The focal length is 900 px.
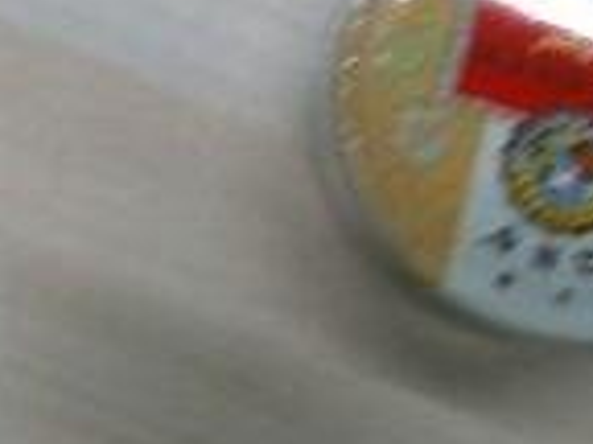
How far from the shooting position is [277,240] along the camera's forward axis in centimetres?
14.8

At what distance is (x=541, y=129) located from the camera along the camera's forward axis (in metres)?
0.128

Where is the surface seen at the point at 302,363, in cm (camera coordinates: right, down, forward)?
(0.1, 2.3, 14.7)

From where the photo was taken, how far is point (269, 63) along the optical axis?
0.497ft

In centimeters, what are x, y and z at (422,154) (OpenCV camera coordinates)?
(1.7, -0.9, 12.7)

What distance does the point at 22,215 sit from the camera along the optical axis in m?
0.142

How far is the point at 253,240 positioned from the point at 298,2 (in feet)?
0.135

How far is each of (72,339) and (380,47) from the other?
0.216ft

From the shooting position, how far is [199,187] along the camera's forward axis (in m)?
0.147

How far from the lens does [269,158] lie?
15.0 centimetres

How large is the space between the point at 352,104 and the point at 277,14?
33 mm

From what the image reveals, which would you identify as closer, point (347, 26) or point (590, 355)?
point (347, 26)

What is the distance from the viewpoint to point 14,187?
0.143 metres

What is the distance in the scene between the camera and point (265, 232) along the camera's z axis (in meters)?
0.148

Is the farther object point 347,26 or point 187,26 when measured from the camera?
point 187,26

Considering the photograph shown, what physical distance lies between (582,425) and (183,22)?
0.094 m

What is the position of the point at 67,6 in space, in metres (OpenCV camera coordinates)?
(-0.038, -0.036, 0.147)

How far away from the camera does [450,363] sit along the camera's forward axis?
0.150 meters

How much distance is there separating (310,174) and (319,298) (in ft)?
0.067

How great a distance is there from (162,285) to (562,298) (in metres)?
0.060
